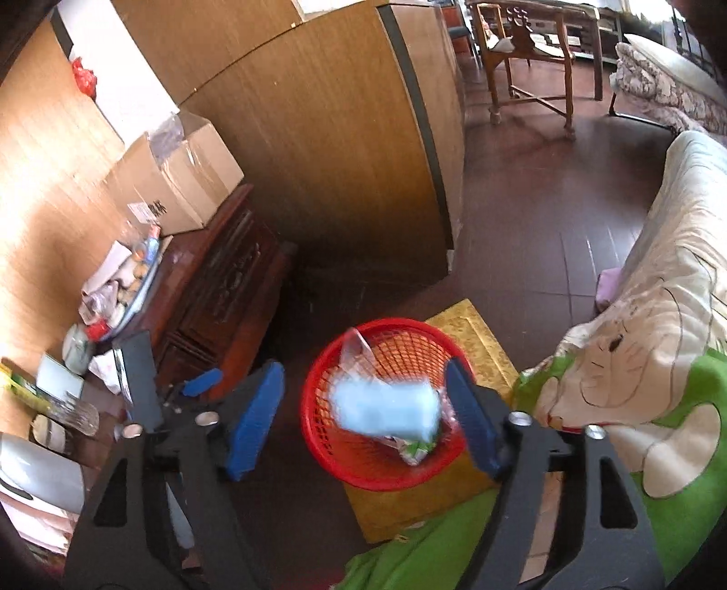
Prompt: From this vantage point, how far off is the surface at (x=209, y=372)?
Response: approx. 303 mm

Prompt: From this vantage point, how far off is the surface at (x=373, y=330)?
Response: approx. 372 mm

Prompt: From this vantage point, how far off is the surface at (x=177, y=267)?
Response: approx. 493 mm

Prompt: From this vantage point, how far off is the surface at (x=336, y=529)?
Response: approx. 488 mm

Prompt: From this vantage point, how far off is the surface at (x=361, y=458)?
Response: approx. 342 mm

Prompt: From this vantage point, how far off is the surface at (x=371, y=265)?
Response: approx. 841 mm

